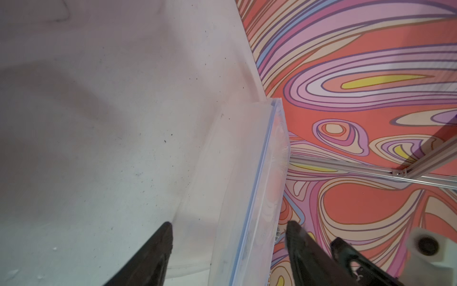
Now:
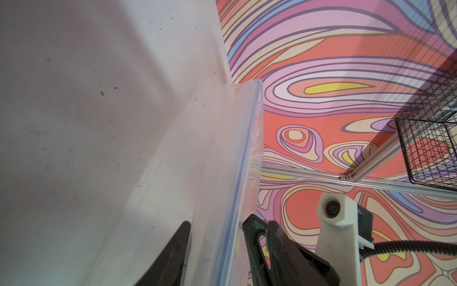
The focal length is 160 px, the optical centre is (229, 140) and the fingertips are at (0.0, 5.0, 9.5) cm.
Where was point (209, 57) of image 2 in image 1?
[237, 76]
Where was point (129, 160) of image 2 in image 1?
[181, 178]
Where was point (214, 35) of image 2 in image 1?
[241, 54]
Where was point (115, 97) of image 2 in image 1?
[172, 140]
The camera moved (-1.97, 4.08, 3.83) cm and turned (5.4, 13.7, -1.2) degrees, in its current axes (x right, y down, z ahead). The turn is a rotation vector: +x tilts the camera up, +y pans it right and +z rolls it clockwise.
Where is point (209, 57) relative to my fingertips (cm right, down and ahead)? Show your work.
Match in image 1: (237, 76)
Lens distortion: small
Without the rotation = (237, 76) rotated by (-5.4, -13.7, 1.2) degrees = (200, 92)
Disparity in y = 92 - 57 = 35 px
Pixels from centre = 92 - 140 = -48 px
Depth = (focal length * move down - pixels from centre * move ahead) / disparity = (160 * 4.08 - (-48) * 3.83) / 35 = (652.8 - (-183.84)) / 35 = 836.64 / 35 = 23.9 cm
Right of the camera ~ -3.0 cm
Down from the camera ~ -11.7 cm
Offset = (right, down, depth) - fingertips = (-3.0, -11.7, 23.9) - (0.0, 5.0, 9.5) = (-3.0, -16.7, 14.4) cm
Would closing now pinch that exact spot? no
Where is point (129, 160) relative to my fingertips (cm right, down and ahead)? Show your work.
Match in image 1: (181, 178)
Lens distortion: small, but non-square pixels can throw off triangulation
Depth by eye ~ 12.3 cm
Right of the camera = (x - centre x) * depth / focal length = (129 - 229) * 12.3 / 160 = -7.7 cm
Down from the camera = (y - centre y) * depth / focal length = (160 - 140) * 12.3 / 160 = 1.5 cm
Offset = (right, down, depth) - fingertips = (-7.7, 1.5, 12.3) - (0.0, 5.0, 9.5) = (-7.7, -3.5, 2.8) cm
Would closing now pinch that exact spot? no
